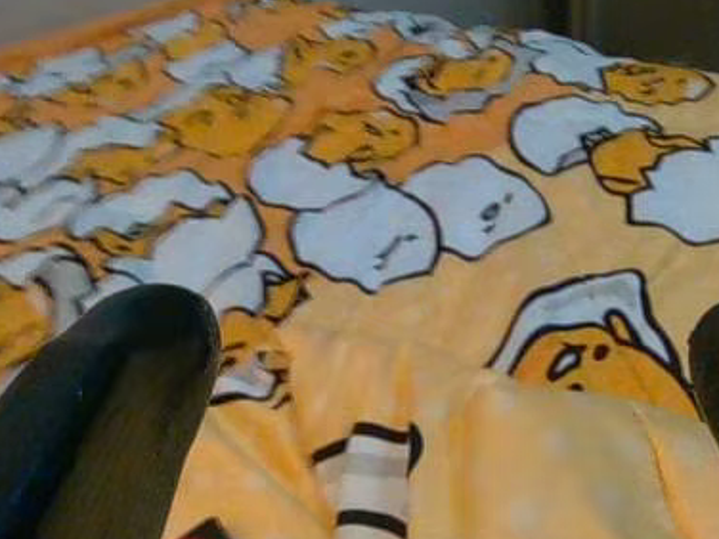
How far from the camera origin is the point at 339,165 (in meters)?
0.66

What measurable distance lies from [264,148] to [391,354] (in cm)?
38.5

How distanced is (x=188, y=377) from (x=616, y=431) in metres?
0.22

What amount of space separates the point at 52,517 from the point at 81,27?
115.3cm

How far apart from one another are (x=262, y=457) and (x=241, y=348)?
4.33 inches

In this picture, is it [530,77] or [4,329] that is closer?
[4,329]

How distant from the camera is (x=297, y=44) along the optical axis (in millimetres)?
938

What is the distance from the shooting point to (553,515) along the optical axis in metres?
0.25

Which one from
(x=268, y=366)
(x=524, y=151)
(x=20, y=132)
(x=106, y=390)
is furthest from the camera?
(x=20, y=132)

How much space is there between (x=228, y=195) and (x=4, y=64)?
1.834 feet

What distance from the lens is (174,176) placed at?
2.280 feet

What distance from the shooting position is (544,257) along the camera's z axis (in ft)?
1.64

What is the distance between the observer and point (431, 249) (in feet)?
1.75

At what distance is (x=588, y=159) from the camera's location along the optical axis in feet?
1.94

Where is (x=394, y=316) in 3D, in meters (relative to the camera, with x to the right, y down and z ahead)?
(0.022, 0.029, 0.480)

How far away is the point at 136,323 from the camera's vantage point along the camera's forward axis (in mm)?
87

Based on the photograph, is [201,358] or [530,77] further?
[530,77]

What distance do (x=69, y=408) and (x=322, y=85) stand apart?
0.78 m

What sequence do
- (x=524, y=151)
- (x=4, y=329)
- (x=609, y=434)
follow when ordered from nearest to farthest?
(x=609, y=434) → (x=4, y=329) → (x=524, y=151)

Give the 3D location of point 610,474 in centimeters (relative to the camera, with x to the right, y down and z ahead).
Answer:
(8.6, 7.0, 26.3)

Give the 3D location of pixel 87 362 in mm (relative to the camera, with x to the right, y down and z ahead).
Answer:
(-26, 9, 77)

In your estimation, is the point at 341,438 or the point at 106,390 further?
the point at 341,438

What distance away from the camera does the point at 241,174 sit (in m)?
0.67
